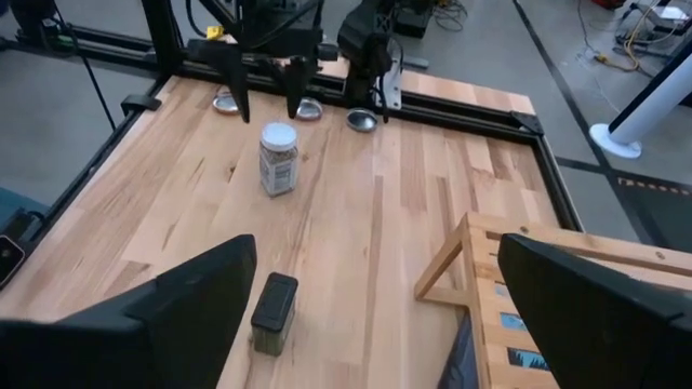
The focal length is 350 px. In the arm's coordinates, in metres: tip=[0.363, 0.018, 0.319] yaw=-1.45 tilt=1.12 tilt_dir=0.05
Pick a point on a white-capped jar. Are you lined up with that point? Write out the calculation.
White-capped jar: at (279, 135)
Spot straight below the gripper: below the picture
Offset right in the picture ≈ -0.067 m
Offset up in the picture ≈ 0.304 m
Picture right, in the arm's axes = (cos(yaw), sin(yaw)) = (cos(-1.45), sin(-1.45)) = (0.121, -0.993)
Picture up, in the arm's axes = (-sin(yaw), cos(yaw)) = (0.993, 0.121)
Move = offset right × picture right + offset up × picture up = -0.067 × (0.121, -0.993) + 0.304 × (0.993, 0.121) = (0.294, 0.103) m
New position = tip + move = (0.363, 0.018) + (0.294, 0.103) = (0.657, 0.121) m
Distance to move = √(0.294² + 0.103²) = 0.312 m
Lined up (within 0.02 m)? 0.312 ≥ 0.02, so no
